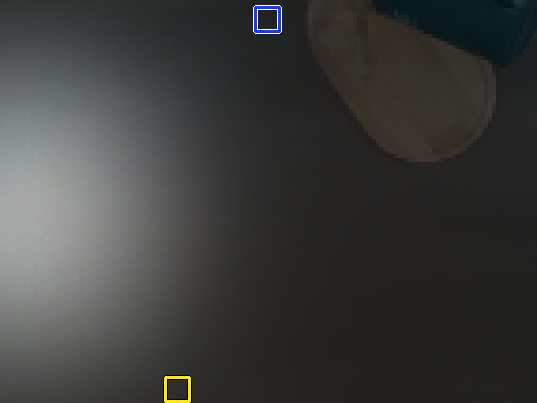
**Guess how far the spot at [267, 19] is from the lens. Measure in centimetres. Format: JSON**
{"answer_cm": 62.2}

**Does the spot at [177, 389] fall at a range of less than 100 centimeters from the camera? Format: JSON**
{"answer": true}

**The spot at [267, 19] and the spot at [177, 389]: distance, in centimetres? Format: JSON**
{"answer_cm": 40.3}

